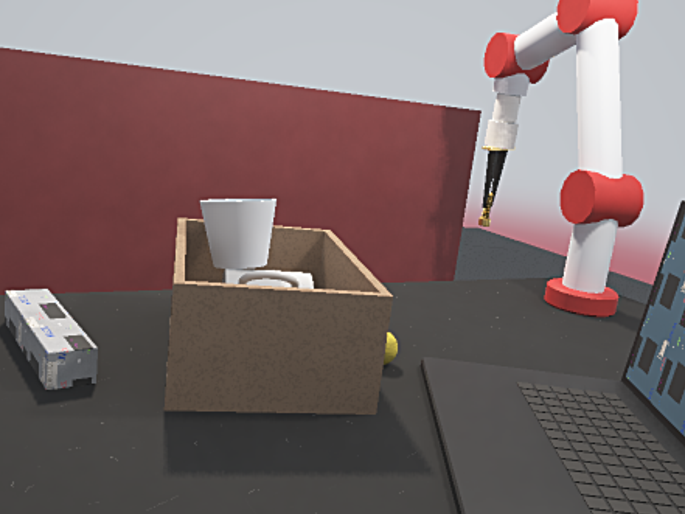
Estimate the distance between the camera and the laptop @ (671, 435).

68.8cm

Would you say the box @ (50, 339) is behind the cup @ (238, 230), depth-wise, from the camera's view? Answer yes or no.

no

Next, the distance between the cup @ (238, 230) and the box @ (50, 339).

23.5cm

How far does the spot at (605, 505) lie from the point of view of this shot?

54.2cm

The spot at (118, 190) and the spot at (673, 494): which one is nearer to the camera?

the spot at (673, 494)

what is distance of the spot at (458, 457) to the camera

59.0cm

